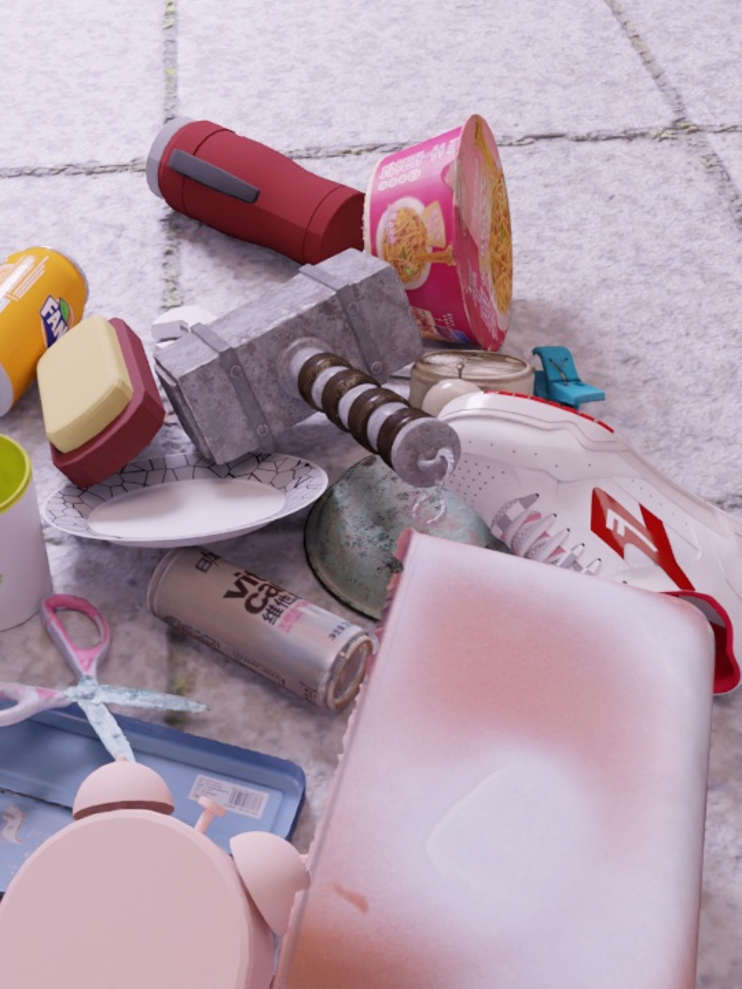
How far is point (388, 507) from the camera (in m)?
0.815
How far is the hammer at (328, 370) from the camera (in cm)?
79.3
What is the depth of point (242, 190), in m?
1.044
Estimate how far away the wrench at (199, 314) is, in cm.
98.9
